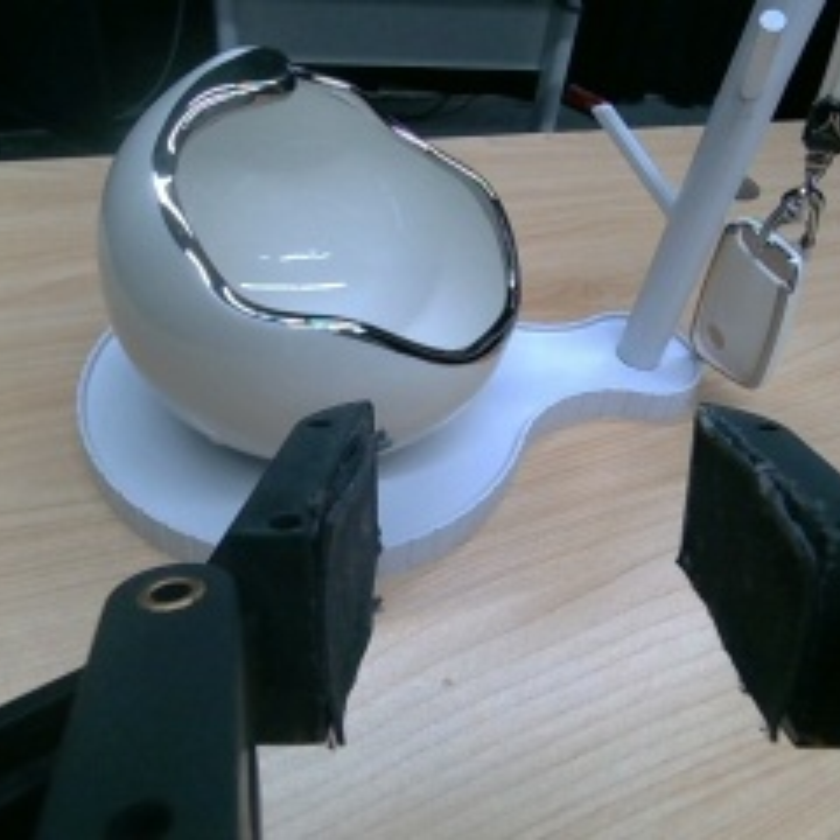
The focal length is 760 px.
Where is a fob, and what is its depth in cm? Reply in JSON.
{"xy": [754, 278], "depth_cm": 28.8}
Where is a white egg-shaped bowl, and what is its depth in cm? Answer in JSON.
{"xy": [309, 257], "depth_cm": 28.9}
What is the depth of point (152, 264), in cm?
19.8
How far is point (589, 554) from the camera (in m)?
0.27
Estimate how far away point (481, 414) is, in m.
0.30
